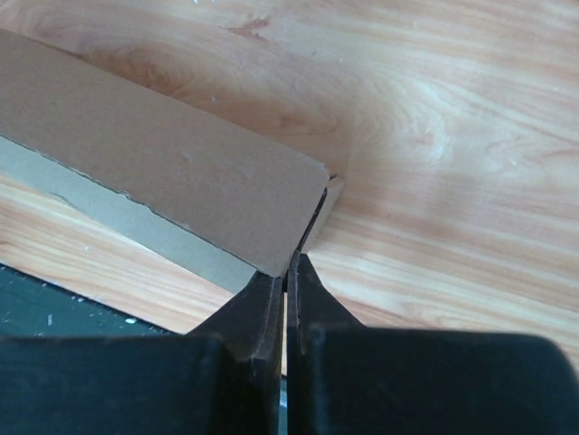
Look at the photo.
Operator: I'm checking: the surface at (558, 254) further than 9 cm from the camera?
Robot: Yes.
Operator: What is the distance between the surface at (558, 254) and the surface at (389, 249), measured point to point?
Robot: Approximately 9 cm.
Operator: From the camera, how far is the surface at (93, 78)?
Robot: Approximately 18 cm.
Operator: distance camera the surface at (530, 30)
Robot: Approximately 19 cm.
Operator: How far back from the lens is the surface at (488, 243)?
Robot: Approximately 22 cm.
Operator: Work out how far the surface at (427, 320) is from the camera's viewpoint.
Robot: Approximately 24 cm.
